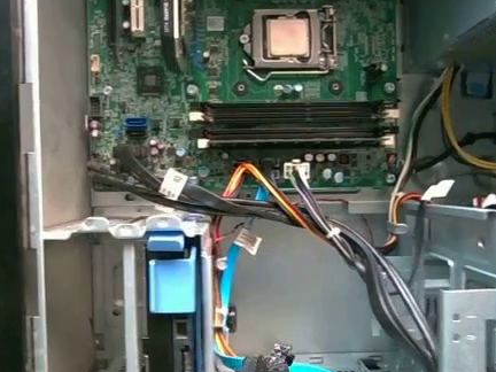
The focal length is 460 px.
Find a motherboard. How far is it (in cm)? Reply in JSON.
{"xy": [241, 30], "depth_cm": 35.8}
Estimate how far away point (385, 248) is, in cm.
33.8
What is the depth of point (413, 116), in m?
0.359
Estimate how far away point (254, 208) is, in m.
0.307
